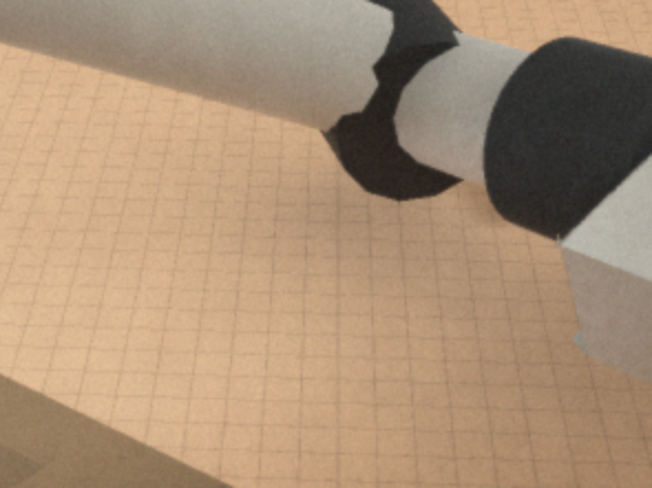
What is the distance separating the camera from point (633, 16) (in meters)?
0.692

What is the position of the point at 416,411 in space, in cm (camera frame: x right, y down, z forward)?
(2.8, 5.2, 44.2)

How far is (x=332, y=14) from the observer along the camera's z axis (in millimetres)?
451

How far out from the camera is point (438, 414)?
0.441 m

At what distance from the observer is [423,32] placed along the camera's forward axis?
474mm

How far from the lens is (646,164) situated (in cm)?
40.2

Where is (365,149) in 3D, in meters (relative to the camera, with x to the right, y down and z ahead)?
(0.013, -0.032, 0.482)

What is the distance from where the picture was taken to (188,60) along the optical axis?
41.2cm

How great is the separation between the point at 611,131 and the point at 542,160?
0.95 inches

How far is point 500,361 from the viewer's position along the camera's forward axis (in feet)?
1.523

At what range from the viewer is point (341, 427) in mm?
435

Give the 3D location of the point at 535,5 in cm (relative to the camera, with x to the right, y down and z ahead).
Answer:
(10.3, -11.7, 69.9)

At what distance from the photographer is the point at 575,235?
0.388 meters
